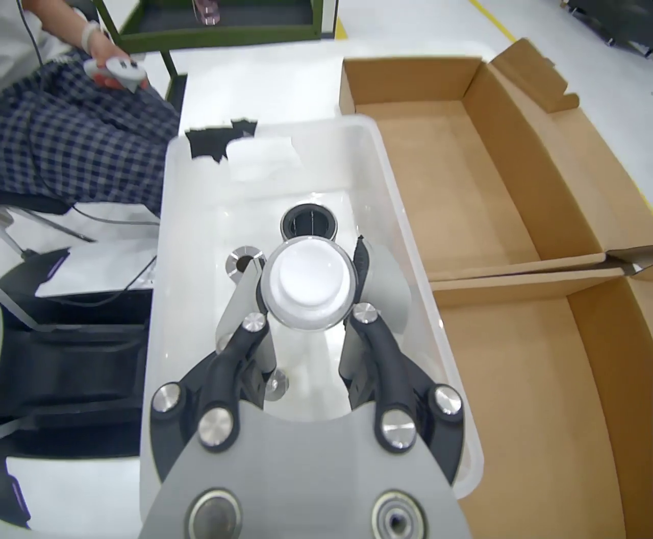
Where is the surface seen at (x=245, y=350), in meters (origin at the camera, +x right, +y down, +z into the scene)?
(-0.023, 0.030, 0.079)

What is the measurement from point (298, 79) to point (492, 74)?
300 millimetres

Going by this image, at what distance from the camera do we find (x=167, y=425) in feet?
0.206

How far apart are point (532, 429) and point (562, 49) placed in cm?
315.3

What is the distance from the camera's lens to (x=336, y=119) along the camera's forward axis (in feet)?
0.755

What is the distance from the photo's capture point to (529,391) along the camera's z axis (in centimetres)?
22.6

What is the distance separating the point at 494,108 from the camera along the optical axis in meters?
0.322

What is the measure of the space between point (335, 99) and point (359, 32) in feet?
5.887

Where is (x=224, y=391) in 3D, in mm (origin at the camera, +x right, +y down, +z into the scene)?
(-25, 35, 65)

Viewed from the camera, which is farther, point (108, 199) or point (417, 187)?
point (108, 199)

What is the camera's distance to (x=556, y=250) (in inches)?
10.12

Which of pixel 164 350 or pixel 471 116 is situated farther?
pixel 471 116

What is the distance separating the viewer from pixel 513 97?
29.5 centimetres

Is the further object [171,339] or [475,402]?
[475,402]

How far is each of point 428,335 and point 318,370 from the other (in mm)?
121

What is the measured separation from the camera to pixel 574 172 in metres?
0.276

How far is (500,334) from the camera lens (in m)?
0.248

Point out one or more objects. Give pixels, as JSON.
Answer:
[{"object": "clear bin", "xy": [393, 174]}]
